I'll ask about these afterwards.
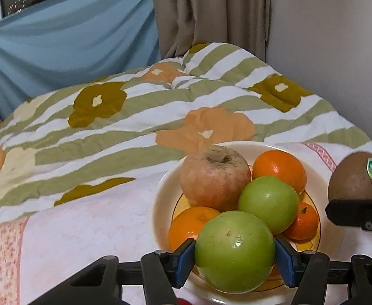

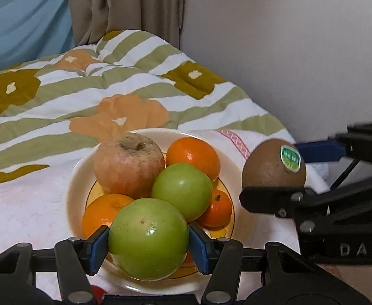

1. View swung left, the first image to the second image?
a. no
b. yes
a
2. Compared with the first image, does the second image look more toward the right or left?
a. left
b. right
b
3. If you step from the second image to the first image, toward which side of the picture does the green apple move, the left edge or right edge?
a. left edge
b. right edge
b
